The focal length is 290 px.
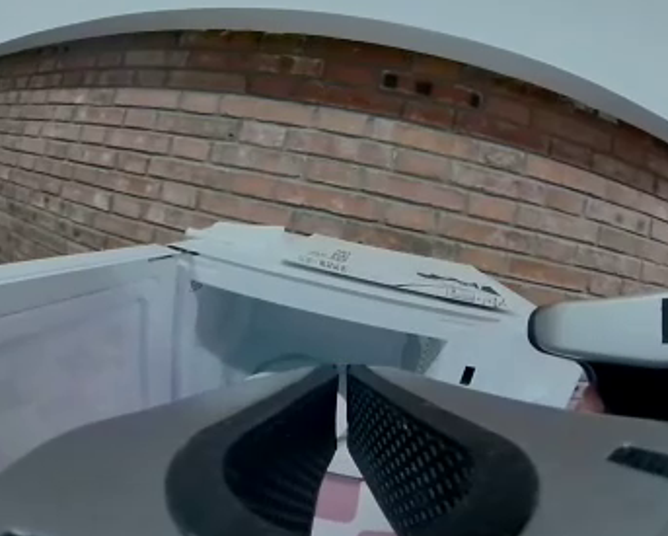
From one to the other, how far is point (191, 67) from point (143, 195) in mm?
355

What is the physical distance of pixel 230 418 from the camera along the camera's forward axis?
78mm

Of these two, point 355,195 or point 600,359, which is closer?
point 600,359

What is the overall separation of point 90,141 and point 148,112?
234mm

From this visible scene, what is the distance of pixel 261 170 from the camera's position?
2.059 ft

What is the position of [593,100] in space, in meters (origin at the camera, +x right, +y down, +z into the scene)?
(0.567, -0.342, 0.440)

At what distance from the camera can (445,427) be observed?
0.232 ft

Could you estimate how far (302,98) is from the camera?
1.910 ft

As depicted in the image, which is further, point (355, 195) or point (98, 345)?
point (355, 195)

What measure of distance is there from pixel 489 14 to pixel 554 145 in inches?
13.00

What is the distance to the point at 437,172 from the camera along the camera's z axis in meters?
0.585

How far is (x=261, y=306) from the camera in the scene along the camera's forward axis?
56.0 cm

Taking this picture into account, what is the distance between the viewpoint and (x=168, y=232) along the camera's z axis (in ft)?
2.254

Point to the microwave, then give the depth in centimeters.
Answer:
[343, 287], 28.2 centimeters

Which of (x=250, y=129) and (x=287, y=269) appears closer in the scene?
(x=287, y=269)

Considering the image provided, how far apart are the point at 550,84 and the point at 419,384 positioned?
0.686 m

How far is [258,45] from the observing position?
56.3 cm

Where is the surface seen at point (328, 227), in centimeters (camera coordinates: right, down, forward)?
(-1.3, -8.9, 63.7)
